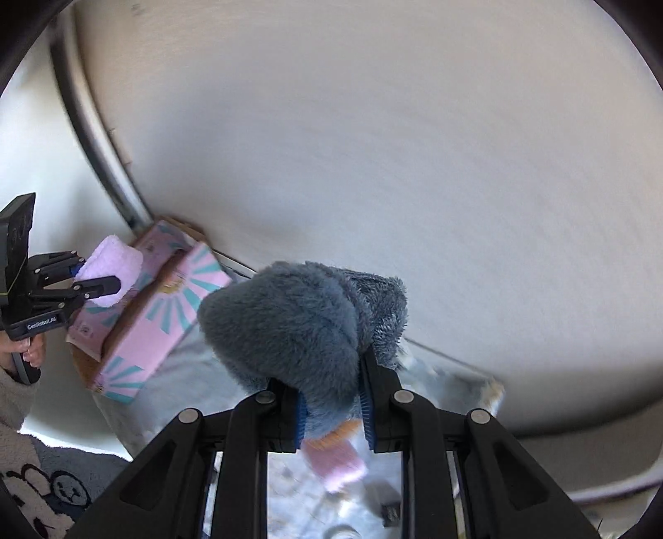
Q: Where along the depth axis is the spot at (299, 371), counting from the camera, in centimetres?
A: Roughly 8.5 centimetres from the viewpoint.
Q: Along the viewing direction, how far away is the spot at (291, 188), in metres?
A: Somewhere near 0.206 metres.
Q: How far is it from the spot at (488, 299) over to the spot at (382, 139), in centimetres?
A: It's about 14.8 centimetres.
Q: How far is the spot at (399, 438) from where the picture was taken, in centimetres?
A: Approximately 6.2 centimetres.
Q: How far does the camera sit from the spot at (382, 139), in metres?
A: 0.132 metres from the camera.
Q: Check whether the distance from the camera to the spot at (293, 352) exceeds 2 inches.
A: yes
